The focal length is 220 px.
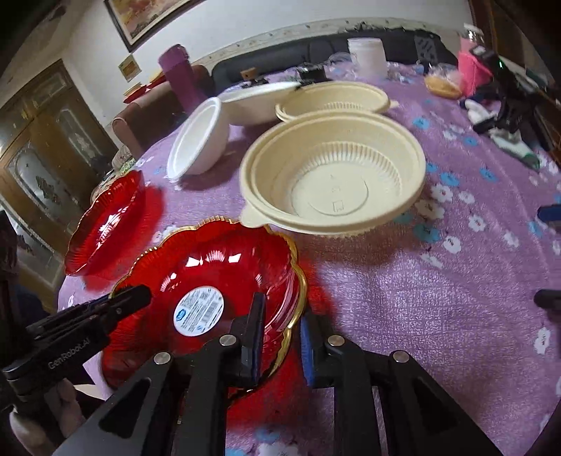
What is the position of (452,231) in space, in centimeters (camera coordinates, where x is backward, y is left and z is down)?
(-13.3, -14.4, -0.9)

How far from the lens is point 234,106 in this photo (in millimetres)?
251

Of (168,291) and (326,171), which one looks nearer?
(168,291)

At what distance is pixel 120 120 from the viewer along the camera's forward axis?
923 mm

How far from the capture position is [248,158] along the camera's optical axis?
0.186m

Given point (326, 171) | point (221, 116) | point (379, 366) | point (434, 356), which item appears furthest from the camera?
point (221, 116)

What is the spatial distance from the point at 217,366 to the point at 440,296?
0.435ft

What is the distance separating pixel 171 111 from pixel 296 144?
1.551m

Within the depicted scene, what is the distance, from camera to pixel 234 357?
7.3 centimetres

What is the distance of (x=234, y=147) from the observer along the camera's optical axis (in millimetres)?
305

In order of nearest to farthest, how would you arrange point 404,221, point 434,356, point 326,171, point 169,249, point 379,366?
point 379,366
point 434,356
point 404,221
point 169,249
point 326,171

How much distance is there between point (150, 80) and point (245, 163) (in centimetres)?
172.1

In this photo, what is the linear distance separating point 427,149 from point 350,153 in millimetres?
107

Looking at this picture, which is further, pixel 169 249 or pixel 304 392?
pixel 169 249

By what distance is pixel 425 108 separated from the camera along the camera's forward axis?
0.232 m

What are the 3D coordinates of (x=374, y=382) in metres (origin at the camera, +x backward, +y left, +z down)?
(-0.062, -0.037, 0.052)

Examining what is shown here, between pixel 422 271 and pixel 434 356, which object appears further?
pixel 422 271

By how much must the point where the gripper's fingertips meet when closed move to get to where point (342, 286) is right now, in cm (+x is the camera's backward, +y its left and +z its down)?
(-0.9, -4.3, -0.7)

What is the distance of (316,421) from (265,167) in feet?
0.691

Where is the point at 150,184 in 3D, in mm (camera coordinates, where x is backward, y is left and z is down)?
(-337, 233, -106)

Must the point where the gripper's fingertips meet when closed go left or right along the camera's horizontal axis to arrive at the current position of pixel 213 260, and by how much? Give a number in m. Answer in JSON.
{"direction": "left", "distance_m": 0.055}

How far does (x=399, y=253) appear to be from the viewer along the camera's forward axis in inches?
5.39

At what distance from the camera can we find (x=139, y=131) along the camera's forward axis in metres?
1.057

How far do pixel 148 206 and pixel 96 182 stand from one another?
3271 mm

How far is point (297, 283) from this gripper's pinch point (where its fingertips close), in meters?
0.021

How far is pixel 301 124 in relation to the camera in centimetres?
19.7

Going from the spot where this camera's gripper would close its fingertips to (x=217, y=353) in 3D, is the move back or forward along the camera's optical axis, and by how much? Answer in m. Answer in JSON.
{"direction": "back", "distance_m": 0.060}
